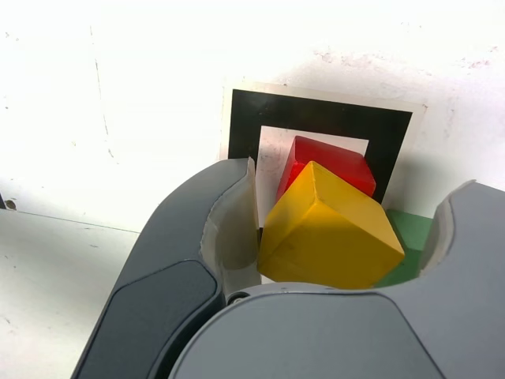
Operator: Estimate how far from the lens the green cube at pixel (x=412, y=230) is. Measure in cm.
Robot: About 17.4 cm from the camera.
